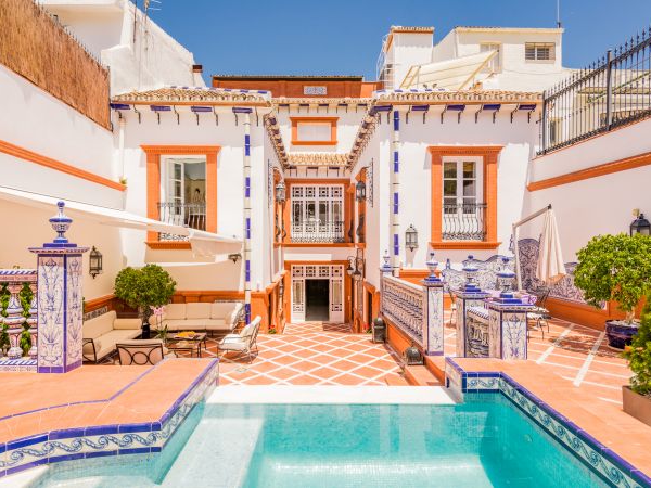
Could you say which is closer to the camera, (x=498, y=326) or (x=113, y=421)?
(x=113, y=421)

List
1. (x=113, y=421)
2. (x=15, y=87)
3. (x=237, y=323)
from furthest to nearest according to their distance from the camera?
1. (x=237, y=323)
2. (x=15, y=87)
3. (x=113, y=421)

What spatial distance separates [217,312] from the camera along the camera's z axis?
10.6m

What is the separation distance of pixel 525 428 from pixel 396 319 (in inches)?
204

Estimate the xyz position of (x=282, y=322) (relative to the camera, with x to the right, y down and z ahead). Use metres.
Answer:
(-1.91, 3.48, 15.91)

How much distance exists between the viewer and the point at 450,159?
11.6 meters

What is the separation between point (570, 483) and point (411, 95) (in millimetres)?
10324

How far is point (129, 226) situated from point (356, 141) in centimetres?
911

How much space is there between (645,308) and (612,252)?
3316 millimetres

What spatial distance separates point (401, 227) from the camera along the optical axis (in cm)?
1125

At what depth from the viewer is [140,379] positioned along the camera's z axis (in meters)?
4.53

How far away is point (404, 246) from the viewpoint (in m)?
11.3

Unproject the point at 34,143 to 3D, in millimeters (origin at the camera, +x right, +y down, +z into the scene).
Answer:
(-6433, -2214, 7780)

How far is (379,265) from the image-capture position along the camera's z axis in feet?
37.2

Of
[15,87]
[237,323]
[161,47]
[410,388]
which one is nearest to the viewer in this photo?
[410,388]

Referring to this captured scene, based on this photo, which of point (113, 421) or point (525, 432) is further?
point (525, 432)

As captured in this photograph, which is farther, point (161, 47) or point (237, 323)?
point (161, 47)

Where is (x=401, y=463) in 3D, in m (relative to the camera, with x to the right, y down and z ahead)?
(0.81, 2.33, 3.85)

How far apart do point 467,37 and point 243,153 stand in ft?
64.1

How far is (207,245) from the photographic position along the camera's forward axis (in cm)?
839

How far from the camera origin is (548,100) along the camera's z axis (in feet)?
37.0

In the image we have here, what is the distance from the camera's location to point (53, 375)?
14.9ft

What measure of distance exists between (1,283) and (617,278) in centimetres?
987
